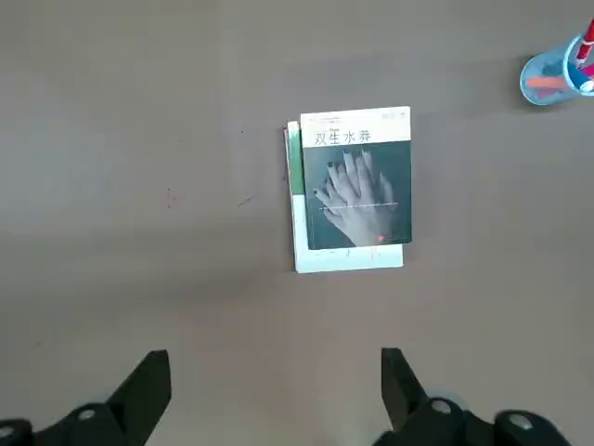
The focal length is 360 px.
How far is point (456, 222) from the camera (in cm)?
62.6
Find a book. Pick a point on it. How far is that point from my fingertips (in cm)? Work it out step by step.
Where the fingertips would meet: pixel (278, 350), depth ≈ 15.6 cm
Book: pixel (355, 149), depth ≈ 54.5 cm
Ahead = object depth − fingertip depth = 54.5 − 15.6 = 38.9 cm
Right of the fingertips ≈ 9.6 cm
Down from the fingertips ≈ -16.9 cm
Total distance = √(ahead² + right² + down²) = √(38.9² + 9.6² + (-16.9)²) = 43.5 cm
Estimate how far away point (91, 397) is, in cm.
65.0
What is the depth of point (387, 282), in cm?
63.7
